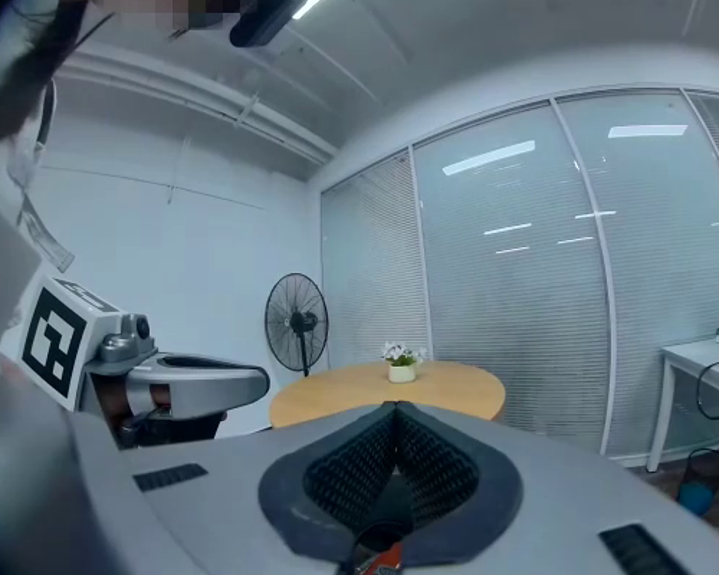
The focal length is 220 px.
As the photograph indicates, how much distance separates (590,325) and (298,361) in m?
2.041

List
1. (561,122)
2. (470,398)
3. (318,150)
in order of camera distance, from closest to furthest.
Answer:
(470,398)
(561,122)
(318,150)

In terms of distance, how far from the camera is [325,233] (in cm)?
216.1

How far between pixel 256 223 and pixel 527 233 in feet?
7.198

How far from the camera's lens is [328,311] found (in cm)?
208.2

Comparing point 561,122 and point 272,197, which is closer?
point 561,122

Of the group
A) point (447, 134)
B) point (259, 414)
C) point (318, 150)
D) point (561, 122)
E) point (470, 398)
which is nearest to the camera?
point (470, 398)

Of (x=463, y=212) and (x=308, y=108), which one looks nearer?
(x=463, y=212)

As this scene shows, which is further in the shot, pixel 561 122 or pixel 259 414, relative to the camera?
pixel 259 414

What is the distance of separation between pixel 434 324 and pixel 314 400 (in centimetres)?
90.3

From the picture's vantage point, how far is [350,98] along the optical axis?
206.2 centimetres

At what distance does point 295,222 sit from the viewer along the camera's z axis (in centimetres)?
228.9

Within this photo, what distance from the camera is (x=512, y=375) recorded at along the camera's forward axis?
1.006 meters

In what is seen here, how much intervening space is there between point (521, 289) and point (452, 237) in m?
0.543

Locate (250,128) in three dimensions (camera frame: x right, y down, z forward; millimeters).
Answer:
(-1018, -1410, 1655)

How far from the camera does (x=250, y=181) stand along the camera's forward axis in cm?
198.8

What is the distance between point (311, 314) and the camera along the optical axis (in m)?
1.816

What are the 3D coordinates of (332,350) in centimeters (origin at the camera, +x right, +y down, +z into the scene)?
(-26.2, 59.4, 203.4)

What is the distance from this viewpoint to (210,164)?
1699 millimetres

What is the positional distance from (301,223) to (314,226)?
182mm

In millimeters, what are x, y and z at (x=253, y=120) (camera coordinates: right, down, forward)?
(-971, -1449, 1590)

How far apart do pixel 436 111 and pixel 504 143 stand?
2.182 feet

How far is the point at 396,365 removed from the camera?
0.962 m
